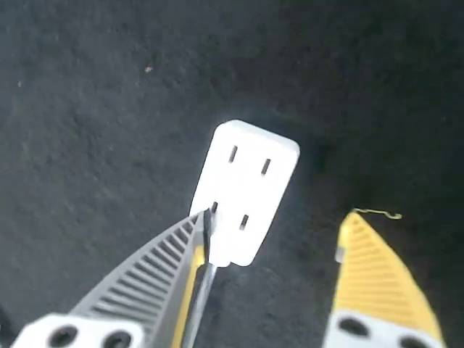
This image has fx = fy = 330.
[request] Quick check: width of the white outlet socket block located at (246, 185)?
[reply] 3.0 centimeters
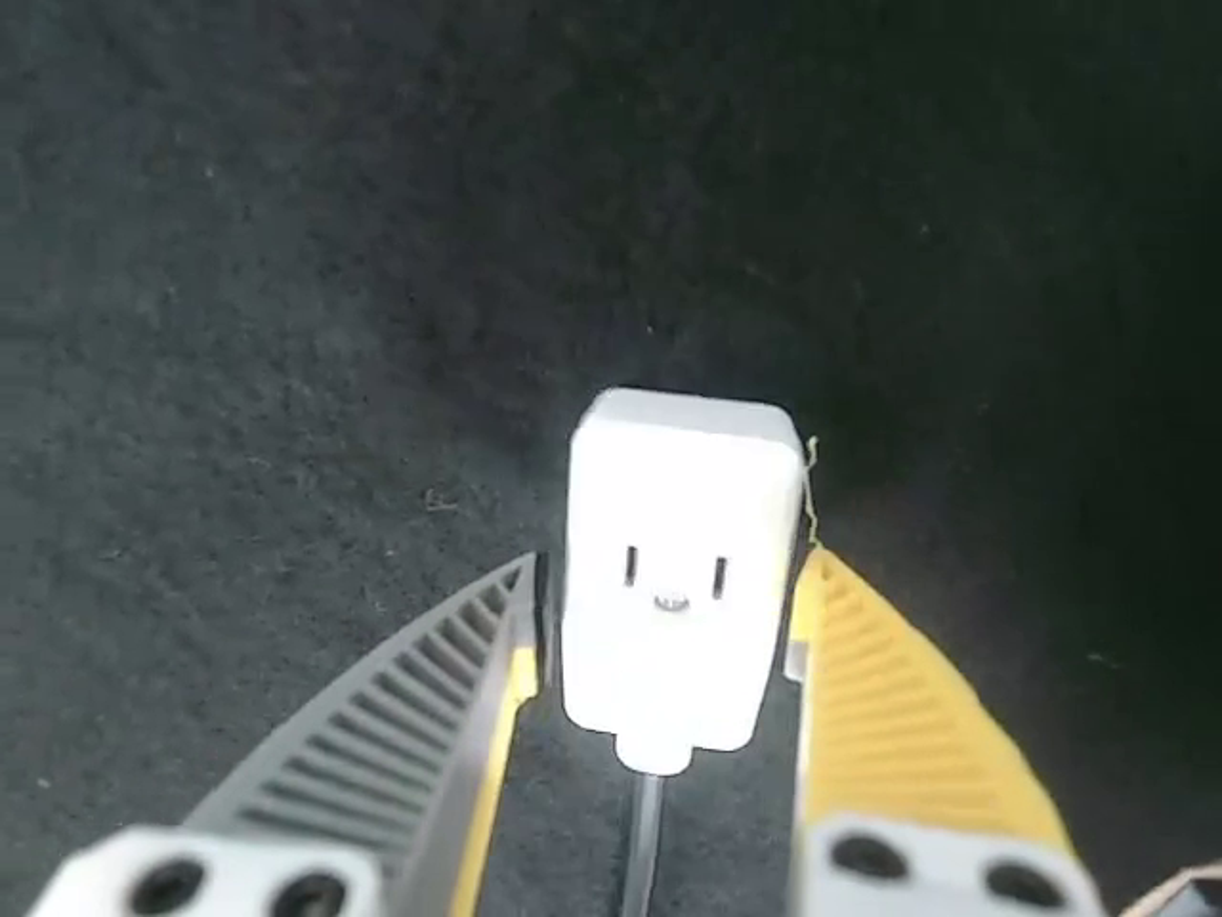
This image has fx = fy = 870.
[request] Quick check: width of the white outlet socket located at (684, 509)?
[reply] 2.9 centimeters
